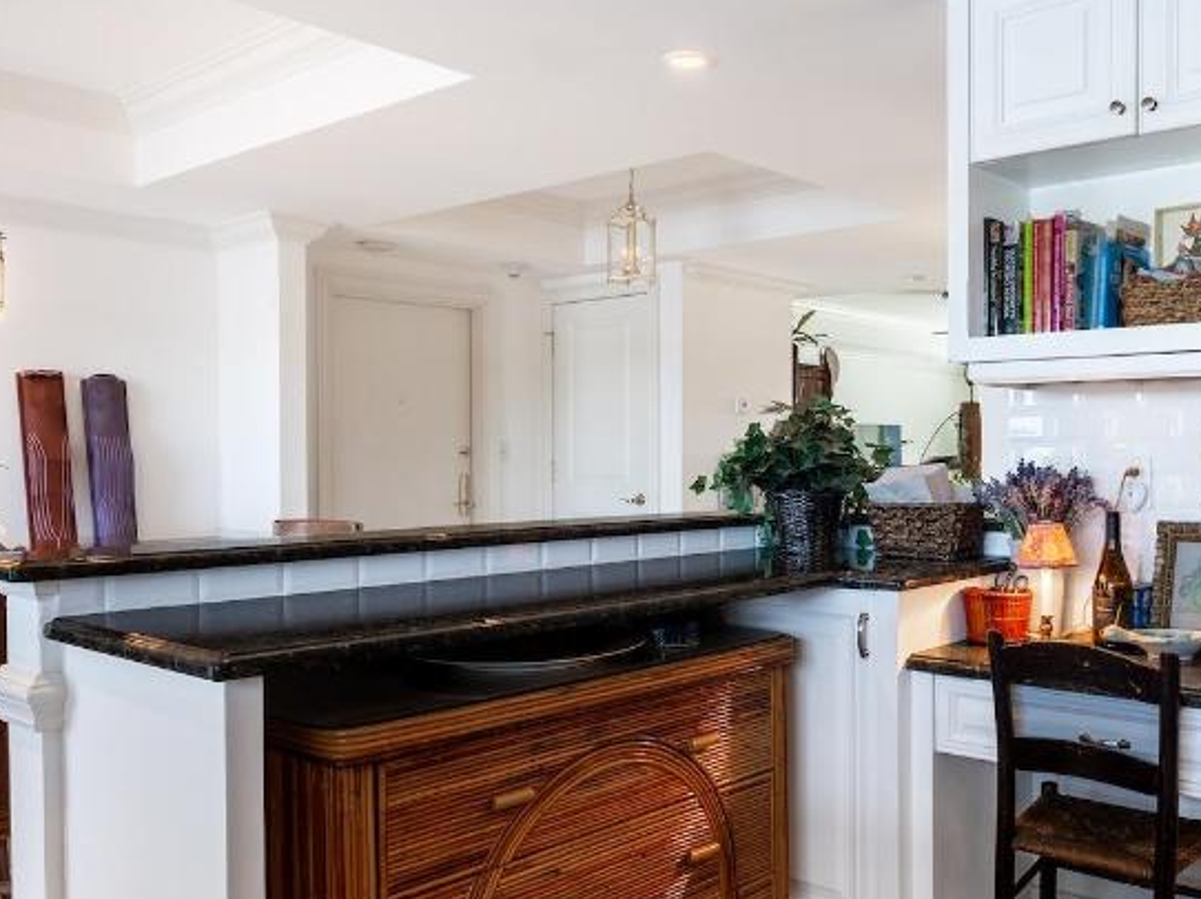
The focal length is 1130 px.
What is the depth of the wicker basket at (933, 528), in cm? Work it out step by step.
Edges: (872, 531), (984, 528)
Physical size ~ 27.9 cm
Apparent size = sqrt((984 - 872)**2 + (531 - 528)**2) = 112 px
Depth = focal length * physical size / apparent size = 1130 * 27.9 / 112 = 281.5 cm
